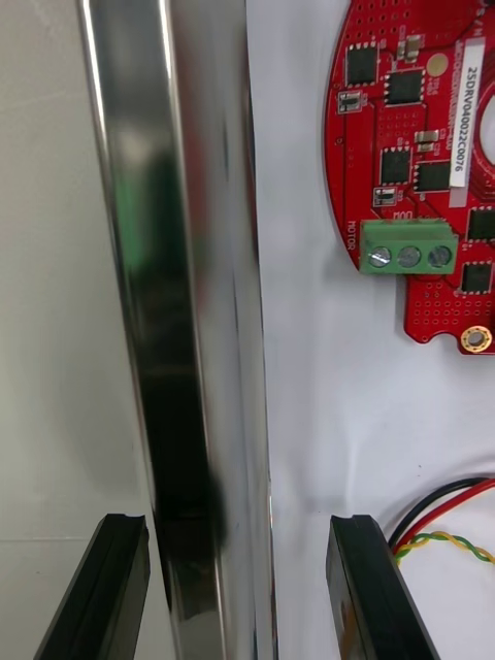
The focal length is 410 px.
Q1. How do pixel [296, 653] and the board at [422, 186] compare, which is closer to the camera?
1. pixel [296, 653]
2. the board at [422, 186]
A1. 2

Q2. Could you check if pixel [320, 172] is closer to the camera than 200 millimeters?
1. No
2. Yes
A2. 2

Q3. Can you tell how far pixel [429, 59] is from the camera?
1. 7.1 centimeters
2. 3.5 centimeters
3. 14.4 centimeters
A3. 1

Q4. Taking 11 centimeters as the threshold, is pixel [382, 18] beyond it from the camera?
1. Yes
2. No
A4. 2

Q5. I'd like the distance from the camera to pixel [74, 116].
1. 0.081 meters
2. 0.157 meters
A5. 1

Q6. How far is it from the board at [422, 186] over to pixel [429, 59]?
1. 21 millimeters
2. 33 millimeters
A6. 1

